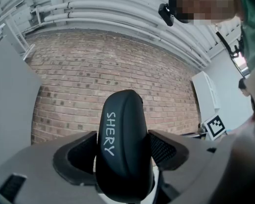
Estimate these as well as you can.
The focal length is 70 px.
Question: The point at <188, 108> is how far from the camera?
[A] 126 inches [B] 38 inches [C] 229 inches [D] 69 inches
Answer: [B]

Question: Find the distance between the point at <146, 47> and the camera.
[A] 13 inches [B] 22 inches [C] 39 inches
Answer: [C]

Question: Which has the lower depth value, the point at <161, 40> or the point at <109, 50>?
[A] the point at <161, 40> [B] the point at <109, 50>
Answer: [B]

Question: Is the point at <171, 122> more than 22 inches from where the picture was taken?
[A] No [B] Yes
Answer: [B]

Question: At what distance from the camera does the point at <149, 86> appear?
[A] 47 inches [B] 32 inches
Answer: [B]

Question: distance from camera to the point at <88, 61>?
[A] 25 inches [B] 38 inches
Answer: [A]

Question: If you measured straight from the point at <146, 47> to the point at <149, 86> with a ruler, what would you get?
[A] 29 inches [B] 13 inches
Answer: [A]

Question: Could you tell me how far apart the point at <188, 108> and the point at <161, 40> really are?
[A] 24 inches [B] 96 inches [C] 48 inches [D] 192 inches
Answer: [C]

